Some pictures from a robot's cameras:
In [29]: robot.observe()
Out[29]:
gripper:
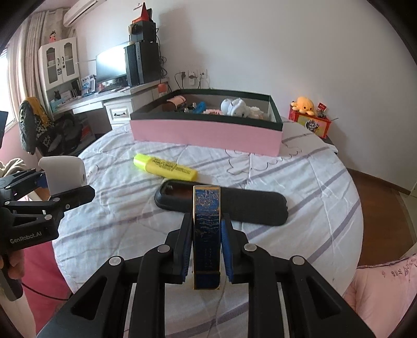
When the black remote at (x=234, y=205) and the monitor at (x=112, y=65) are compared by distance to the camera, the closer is the black remote.
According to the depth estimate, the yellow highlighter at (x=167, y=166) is 8.1 inches from the camera.
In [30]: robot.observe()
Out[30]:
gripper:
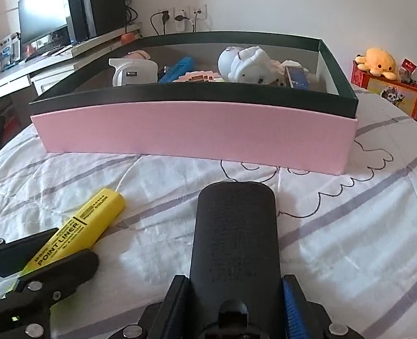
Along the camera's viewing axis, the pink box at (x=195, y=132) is 6.9 inches out.
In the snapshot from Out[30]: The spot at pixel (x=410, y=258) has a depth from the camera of 4.1 inches.
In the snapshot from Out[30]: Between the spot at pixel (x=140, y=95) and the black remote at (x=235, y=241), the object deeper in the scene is the spot at pixel (x=140, y=95).
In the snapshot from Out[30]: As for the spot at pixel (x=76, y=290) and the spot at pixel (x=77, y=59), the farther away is the spot at pixel (x=77, y=59).
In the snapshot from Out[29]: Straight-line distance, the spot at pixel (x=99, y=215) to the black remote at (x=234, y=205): 6.1 inches.
